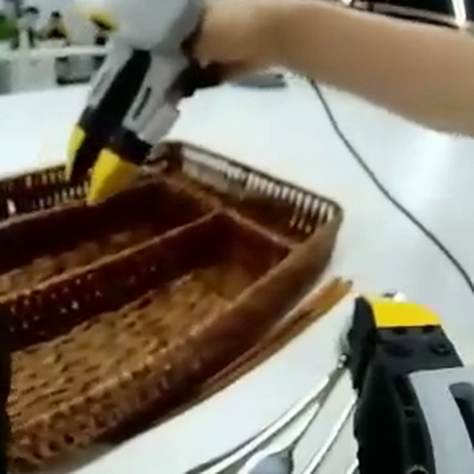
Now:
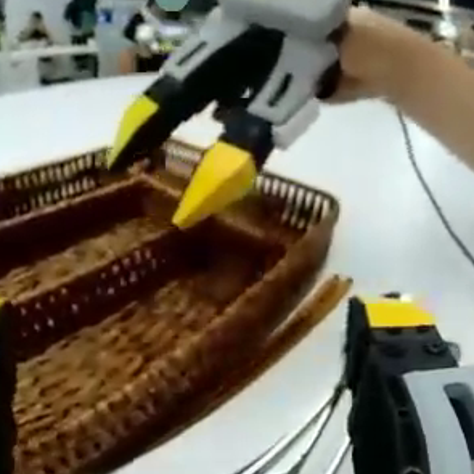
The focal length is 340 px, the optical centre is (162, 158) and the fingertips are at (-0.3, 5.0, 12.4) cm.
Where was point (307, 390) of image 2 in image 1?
[308, 374]
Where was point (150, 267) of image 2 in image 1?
[168, 259]
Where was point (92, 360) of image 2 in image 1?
[111, 341]
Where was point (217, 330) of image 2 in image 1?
[225, 319]
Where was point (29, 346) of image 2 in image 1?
[55, 326]
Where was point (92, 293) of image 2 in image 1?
[114, 280]
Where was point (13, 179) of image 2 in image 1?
[40, 174]
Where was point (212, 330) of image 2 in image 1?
[221, 319]
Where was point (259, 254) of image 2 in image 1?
[267, 253]
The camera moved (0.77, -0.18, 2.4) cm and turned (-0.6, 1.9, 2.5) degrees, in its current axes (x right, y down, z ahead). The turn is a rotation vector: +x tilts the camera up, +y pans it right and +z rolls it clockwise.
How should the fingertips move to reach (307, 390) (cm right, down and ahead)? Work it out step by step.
Same point in image 1: (308, 374)
Lens distortion: too large to triangulate
Depth ~ 15.4 cm
Right of the camera ~ 8.7 cm
Down from the camera ~ 13.9 cm
Offset = (right, down, depth) - fingertips = (8.7, 13.9, 15.4) - (-0.3, 5.0, 12.4) = (9.0, 8.9, 3.0) cm
Is that point where the fingertips would close? no
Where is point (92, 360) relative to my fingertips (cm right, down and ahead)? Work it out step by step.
Same point in image 1: (111, 341)
Lens distortion: too large to triangulate
Depth ~ 17.5 cm
Right of the camera ~ -4.2 cm
Down from the camera ~ 12.2 cm
Offset = (right, down, depth) - fingertips = (-4.2, 12.2, 17.5) - (-0.3, 5.0, 12.4) = (-3.9, 7.2, 5.1) cm
Is that point where the fingertips would close? no
